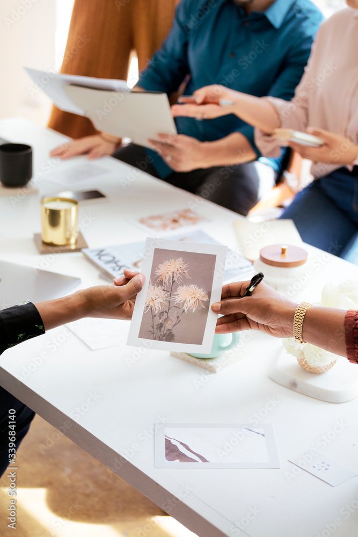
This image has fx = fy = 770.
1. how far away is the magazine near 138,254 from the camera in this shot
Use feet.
4.9 ft
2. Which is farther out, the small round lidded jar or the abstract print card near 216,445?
The small round lidded jar
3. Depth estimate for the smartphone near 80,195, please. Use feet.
5.9 ft
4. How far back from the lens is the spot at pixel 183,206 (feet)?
5.8 ft
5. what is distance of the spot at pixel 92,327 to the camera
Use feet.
4.2 ft
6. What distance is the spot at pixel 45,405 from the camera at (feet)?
3.7 ft
